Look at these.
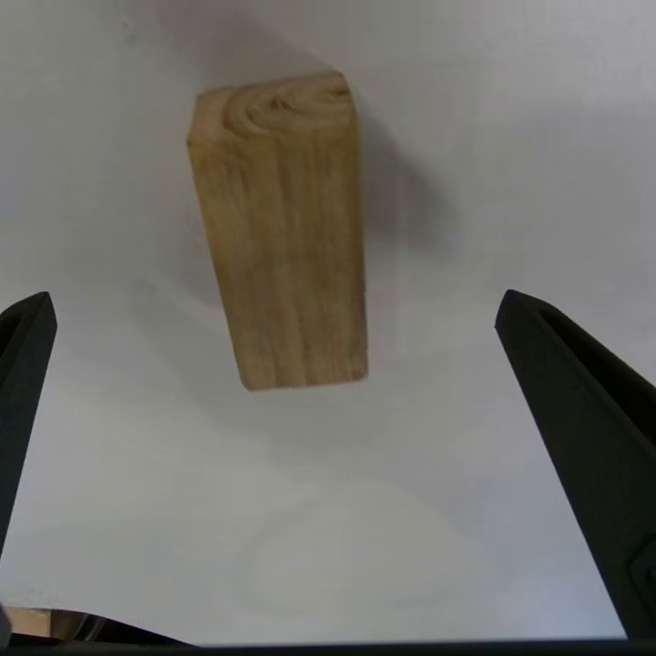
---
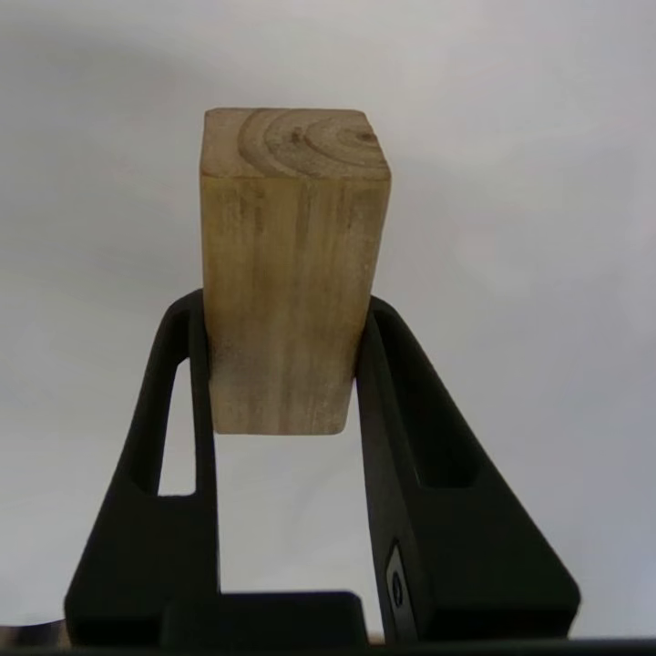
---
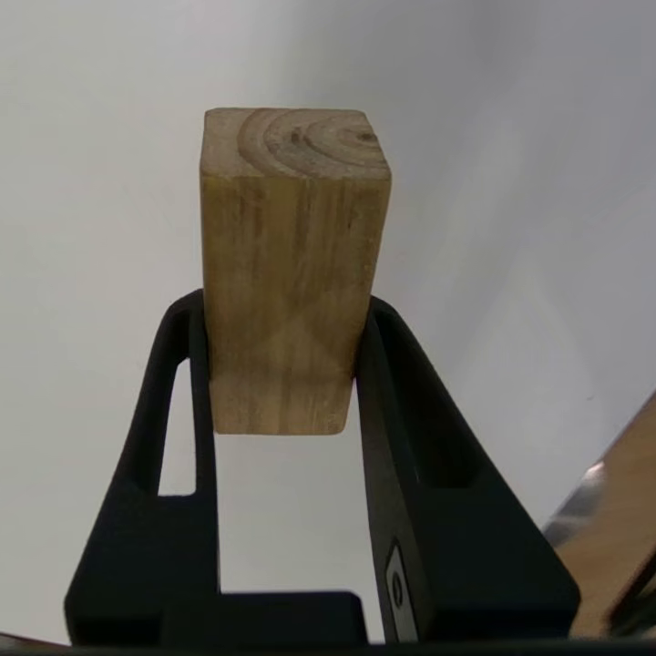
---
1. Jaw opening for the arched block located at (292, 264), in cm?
2.8
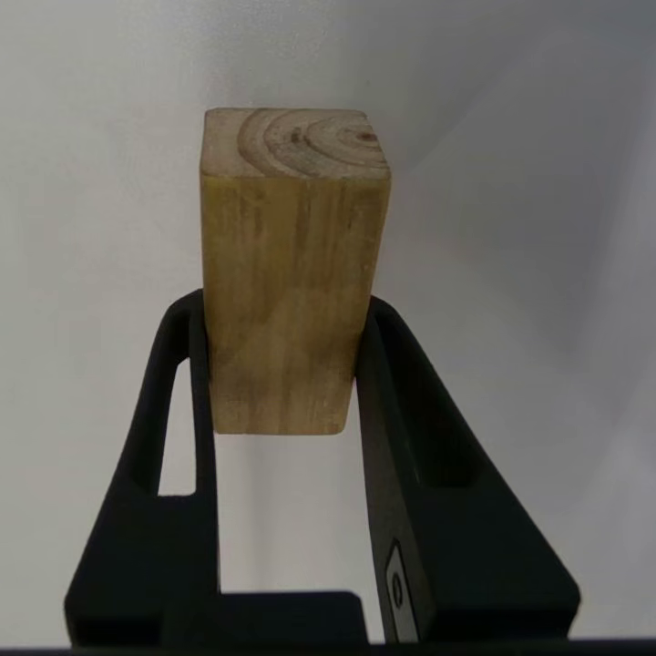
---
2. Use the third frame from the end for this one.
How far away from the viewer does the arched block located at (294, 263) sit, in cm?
9.7
